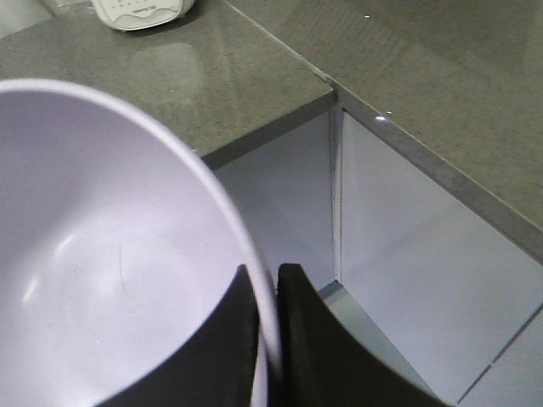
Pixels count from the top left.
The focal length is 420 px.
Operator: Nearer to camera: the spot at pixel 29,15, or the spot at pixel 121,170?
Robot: spot at pixel 121,170
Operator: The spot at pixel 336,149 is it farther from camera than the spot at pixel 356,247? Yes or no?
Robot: No
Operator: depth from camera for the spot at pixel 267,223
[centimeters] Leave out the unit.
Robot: 82.4
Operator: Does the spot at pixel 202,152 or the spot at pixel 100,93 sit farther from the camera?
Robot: spot at pixel 202,152
